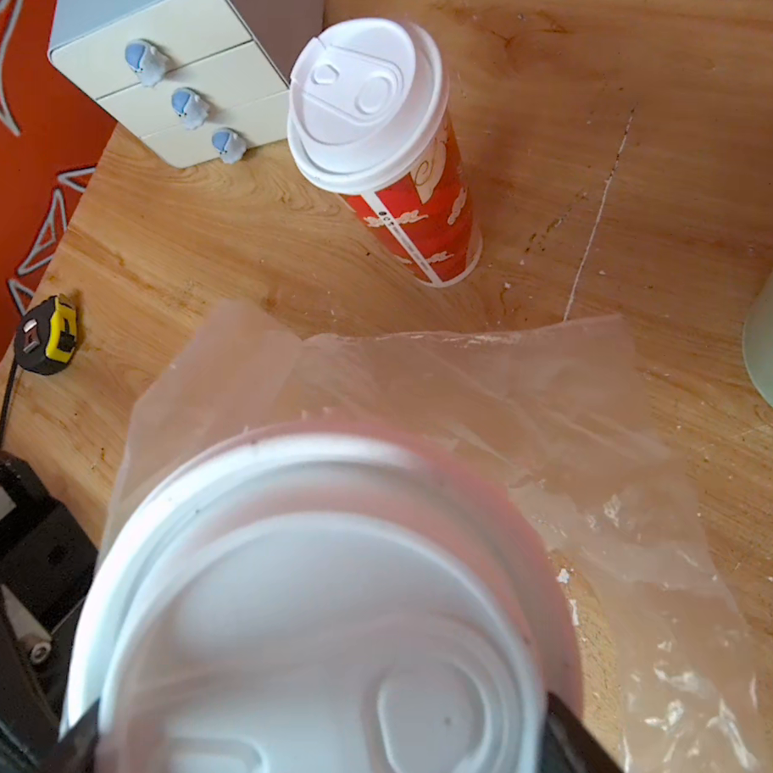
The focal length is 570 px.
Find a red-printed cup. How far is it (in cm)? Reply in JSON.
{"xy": [397, 177], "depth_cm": 29.6}
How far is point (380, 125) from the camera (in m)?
0.283
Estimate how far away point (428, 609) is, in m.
0.092
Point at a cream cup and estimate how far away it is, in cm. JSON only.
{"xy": [314, 681], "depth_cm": 9.1}
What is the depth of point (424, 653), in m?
0.092
